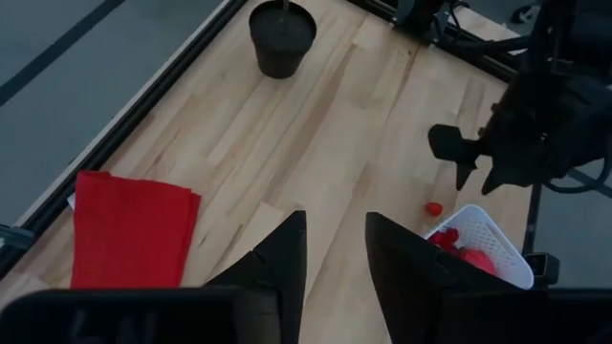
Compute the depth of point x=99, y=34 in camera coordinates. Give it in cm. Approximately 154.1 centimetres.
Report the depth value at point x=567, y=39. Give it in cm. It's 32.1 centimetres away.
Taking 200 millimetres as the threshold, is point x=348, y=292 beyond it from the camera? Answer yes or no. Yes.
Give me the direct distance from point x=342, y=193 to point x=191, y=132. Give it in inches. That's roughly 11.3 inches.
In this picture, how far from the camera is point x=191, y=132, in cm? Somewhere near 54.2 centimetres.
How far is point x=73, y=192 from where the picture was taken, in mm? About 461 millimetres.
